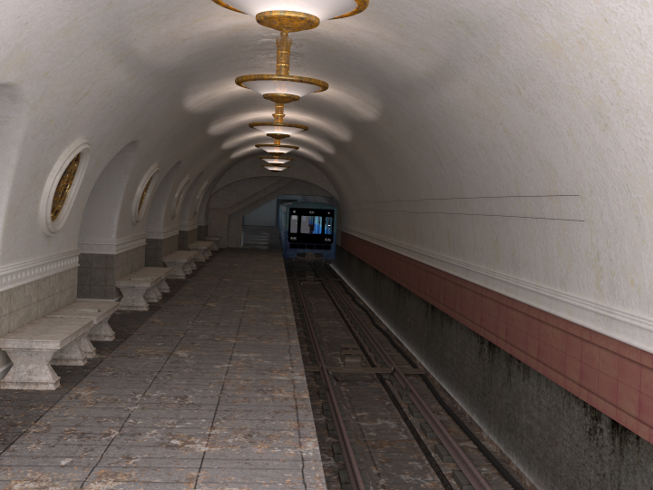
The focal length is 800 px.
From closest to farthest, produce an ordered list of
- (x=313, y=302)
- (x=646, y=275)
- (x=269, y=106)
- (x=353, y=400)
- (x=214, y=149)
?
1. (x=646, y=275)
2. (x=353, y=400)
3. (x=269, y=106)
4. (x=214, y=149)
5. (x=313, y=302)

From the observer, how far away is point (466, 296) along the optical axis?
39.0 feet

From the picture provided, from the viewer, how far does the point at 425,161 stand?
13.0 m

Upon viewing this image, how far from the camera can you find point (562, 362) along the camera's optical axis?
7.92 m

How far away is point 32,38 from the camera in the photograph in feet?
20.3

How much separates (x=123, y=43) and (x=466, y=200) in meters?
5.46

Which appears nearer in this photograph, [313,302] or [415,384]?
[415,384]

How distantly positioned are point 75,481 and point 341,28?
5487 millimetres

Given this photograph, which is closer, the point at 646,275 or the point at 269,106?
the point at 646,275

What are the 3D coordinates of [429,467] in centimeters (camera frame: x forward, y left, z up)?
(981, -125, -269)

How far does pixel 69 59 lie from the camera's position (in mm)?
7232

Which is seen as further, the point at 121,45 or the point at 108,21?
the point at 121,45

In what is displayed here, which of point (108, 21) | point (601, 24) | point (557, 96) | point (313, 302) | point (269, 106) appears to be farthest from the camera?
point (313, 302)

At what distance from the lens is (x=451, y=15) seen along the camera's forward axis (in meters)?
6.85

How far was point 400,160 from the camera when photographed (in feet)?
49.2

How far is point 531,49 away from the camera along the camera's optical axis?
247 inches

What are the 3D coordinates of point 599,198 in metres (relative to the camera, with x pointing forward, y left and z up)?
(6.73, -2.31, 0.39)

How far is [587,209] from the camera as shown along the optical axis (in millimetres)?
7046

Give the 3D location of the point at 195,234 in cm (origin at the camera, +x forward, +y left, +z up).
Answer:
(2863, 463, 38)

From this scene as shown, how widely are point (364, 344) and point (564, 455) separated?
980 cm

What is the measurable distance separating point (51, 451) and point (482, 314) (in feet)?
20.9

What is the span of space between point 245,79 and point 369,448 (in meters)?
5.08

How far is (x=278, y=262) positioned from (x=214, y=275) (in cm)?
577
